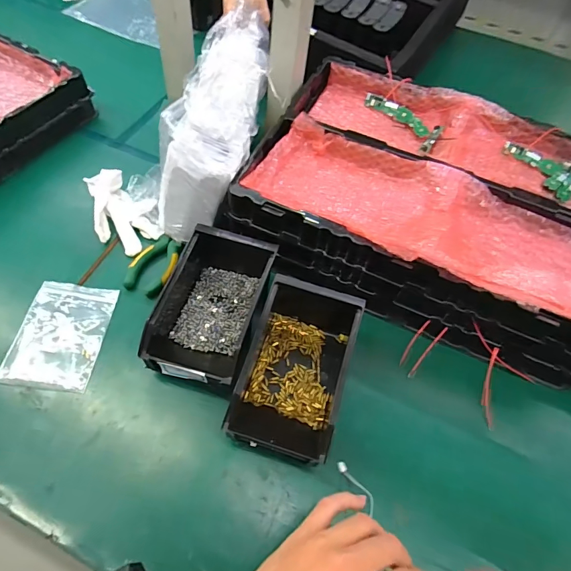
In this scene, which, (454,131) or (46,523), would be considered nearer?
(46,523)

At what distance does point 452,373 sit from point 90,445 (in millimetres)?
406

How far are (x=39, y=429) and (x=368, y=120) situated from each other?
0.58 meters

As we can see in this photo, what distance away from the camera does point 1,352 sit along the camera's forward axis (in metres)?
0.44

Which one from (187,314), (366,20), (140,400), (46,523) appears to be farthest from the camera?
(366,20)

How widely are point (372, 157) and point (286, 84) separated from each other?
0.535ft

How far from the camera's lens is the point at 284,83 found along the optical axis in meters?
0.56

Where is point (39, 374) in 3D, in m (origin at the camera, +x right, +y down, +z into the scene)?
(-0.270, 0.098, 0.436)

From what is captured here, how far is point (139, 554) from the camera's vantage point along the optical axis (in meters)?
0.36

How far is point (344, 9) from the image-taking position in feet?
2.29

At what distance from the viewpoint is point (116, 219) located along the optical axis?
53.8cm

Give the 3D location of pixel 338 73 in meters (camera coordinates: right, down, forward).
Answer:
(0.084, -0.333, 0.624)

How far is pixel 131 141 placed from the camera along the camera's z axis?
0.65 metres

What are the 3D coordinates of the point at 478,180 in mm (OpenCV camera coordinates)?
(243, -132, 499)

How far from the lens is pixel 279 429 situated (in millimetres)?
419

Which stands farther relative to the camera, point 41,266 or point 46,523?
point 41,266

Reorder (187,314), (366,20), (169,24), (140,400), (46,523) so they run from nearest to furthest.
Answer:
(46,523), (140,400), (187,314), (169,24), (366,20)

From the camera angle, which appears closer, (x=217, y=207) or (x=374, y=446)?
(x=374, y=446)

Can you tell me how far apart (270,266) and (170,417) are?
7.77 inches

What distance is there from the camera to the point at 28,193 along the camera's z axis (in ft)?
1.88

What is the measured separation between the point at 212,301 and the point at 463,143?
0.43 m

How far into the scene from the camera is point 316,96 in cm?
62.8

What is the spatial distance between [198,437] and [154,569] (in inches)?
4.55
